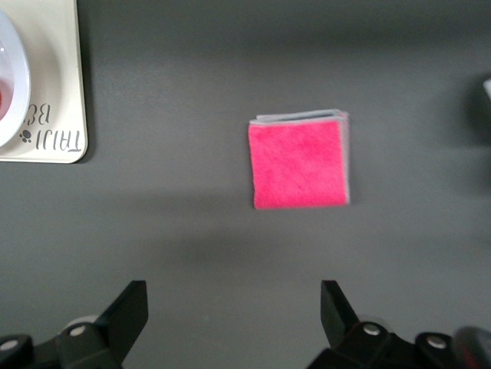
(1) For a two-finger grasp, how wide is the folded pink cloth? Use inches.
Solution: 4.9
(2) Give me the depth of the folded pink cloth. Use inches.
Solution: 14.8
